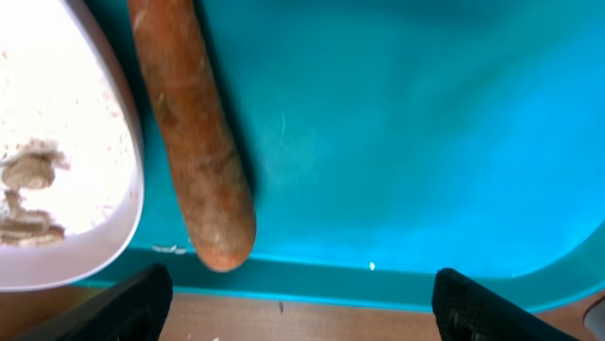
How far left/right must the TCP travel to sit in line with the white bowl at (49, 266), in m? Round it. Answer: Left: 0.12 m
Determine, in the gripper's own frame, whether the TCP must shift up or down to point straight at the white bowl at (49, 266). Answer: Down
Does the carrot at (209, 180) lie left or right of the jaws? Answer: Left
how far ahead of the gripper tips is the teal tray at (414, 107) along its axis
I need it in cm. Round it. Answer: 4 cm
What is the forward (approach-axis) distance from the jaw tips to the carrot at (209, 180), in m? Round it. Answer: 0.02 m
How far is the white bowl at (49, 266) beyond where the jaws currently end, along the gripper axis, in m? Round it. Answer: 0.04 m
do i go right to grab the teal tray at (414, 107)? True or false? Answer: True
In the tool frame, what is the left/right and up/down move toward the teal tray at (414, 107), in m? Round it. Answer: Right: 0.04 m, then up: 0.04 m
